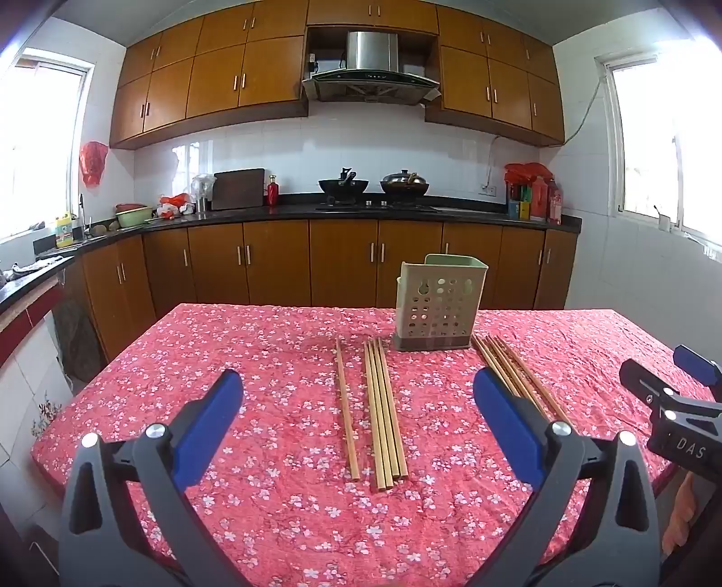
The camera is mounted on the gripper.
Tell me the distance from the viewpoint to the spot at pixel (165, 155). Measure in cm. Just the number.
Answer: 171
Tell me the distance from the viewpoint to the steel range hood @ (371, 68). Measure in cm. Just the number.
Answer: 138
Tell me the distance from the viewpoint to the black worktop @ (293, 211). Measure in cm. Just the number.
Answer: 149
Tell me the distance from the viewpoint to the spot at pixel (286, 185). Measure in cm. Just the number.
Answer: 190
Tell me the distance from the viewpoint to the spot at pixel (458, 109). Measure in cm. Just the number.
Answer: 145
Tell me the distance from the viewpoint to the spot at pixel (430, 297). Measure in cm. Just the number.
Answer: 40
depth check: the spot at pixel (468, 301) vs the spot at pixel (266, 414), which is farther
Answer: spot at pixel (468, 301)
